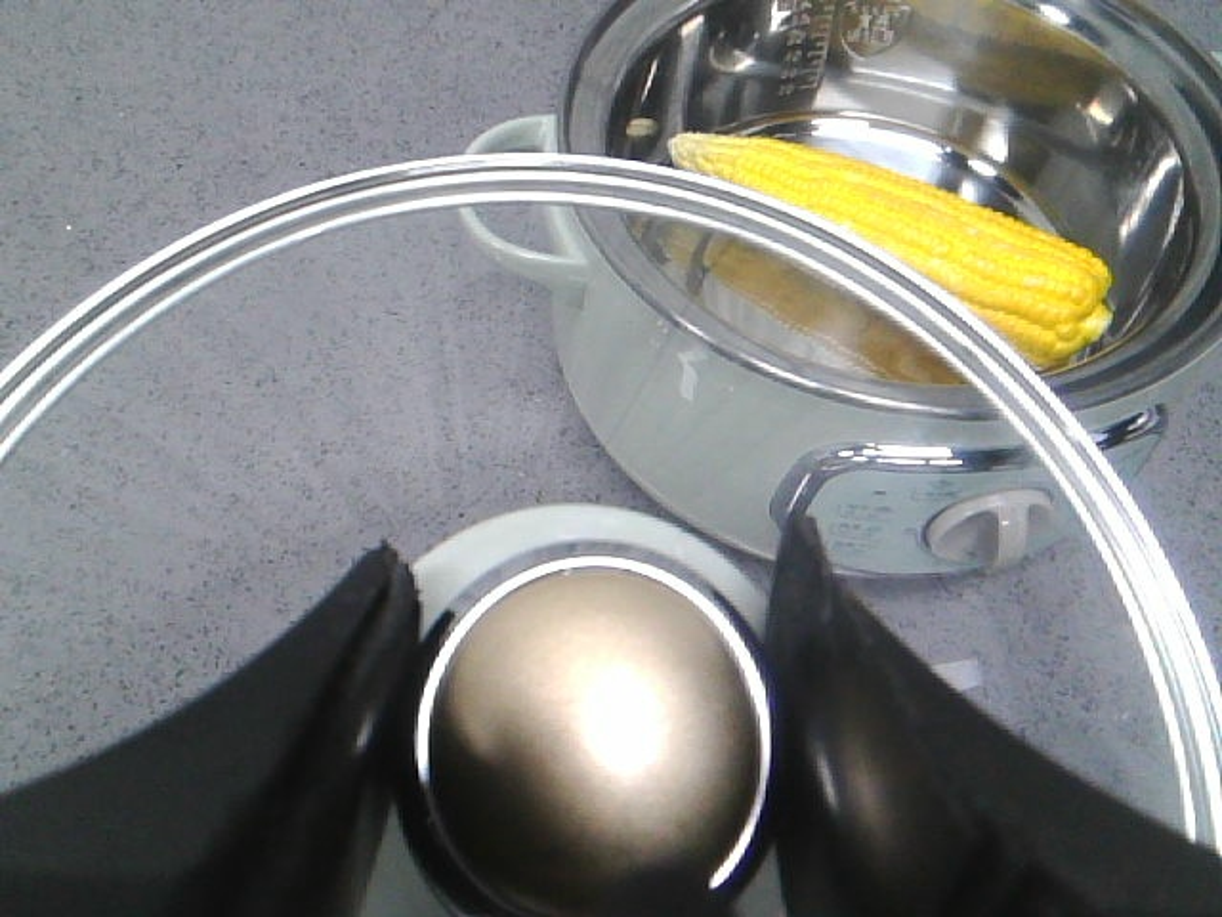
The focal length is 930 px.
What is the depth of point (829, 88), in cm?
43.1
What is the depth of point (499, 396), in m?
0.42
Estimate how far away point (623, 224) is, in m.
0.29
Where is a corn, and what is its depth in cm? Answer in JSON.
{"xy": [1028, 281], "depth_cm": 33.8}
